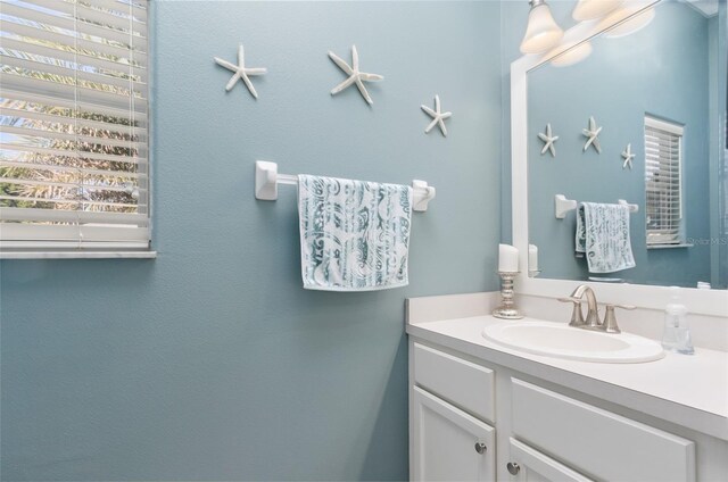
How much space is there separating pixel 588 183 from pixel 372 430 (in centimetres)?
118

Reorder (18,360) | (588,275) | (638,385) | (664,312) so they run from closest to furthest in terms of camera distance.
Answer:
(638,385) < (18,360) < (664,312) < (588,275)

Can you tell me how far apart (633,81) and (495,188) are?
583mm

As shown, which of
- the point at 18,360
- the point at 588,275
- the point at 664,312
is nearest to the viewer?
the point at 18,360

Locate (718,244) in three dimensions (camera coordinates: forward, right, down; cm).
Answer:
(97, 96, 1)

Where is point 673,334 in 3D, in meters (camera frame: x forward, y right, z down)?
(0.95, 0.82, 0.25)

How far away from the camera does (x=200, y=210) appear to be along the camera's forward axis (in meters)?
1.02

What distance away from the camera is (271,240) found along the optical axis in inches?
43.8

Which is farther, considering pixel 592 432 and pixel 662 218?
pixel 662 218

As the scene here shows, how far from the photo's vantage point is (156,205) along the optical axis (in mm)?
965

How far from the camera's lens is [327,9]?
1.21m

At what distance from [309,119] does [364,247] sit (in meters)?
0.45

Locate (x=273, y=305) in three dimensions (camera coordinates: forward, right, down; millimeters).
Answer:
(1114, -280, 199)

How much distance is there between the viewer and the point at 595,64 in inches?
49.7

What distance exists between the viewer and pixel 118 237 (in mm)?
949

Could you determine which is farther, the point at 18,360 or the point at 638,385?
the point at 18,360

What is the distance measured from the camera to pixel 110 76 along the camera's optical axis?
961mm

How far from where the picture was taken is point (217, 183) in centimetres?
104

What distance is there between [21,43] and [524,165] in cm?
163

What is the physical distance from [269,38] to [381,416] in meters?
1.32

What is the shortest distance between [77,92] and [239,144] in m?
0.41

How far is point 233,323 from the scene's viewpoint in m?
1.06

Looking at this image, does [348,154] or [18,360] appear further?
[348,154]
